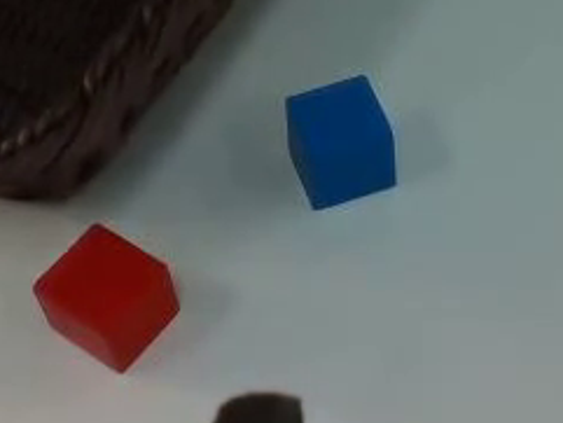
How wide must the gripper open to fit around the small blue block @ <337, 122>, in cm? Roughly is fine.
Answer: Roughly 3 cm.
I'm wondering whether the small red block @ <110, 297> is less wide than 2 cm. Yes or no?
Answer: No.
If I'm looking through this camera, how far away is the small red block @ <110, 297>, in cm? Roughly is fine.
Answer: Roughly 43 cm.
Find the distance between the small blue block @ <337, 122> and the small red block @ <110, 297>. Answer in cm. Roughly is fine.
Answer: Roughly 9 cm.
